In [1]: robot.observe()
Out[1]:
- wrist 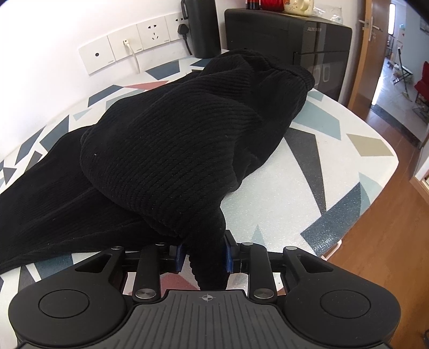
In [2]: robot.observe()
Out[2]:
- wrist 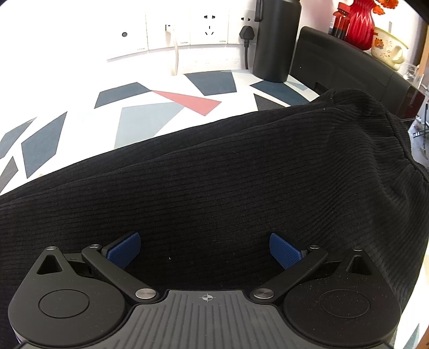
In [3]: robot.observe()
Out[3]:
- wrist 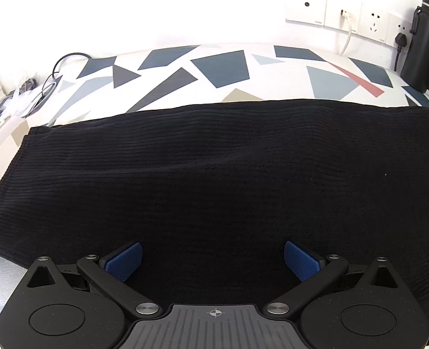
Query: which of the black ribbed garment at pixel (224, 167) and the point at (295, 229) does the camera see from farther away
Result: The black ribbed garment at pixel (224, 167).
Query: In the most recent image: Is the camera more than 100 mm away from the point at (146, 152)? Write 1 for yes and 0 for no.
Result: 1
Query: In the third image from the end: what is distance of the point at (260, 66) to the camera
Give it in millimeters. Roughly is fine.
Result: 295 mm.
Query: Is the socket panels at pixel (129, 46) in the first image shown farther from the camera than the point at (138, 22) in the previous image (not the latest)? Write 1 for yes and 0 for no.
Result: 1
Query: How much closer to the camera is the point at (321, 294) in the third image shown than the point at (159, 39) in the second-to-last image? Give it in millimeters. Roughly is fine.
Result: 247 mm.
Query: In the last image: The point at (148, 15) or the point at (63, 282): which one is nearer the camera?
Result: The point at (63, 282).
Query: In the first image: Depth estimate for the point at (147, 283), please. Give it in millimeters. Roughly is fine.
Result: 63 mm.
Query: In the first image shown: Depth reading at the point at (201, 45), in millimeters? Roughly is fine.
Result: 465 mm.
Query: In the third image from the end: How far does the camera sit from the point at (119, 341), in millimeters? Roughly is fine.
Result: 35 mm.
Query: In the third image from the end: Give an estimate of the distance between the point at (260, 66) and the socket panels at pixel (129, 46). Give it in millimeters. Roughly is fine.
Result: 380 mm.
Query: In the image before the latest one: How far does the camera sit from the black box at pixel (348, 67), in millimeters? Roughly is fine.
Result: 269 mm.
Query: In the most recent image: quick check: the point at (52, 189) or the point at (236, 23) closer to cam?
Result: The point at (52, 189).
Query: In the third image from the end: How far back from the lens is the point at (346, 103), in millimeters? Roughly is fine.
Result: 1138 mm.
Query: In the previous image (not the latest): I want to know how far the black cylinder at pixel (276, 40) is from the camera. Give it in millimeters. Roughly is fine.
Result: 303 mm.
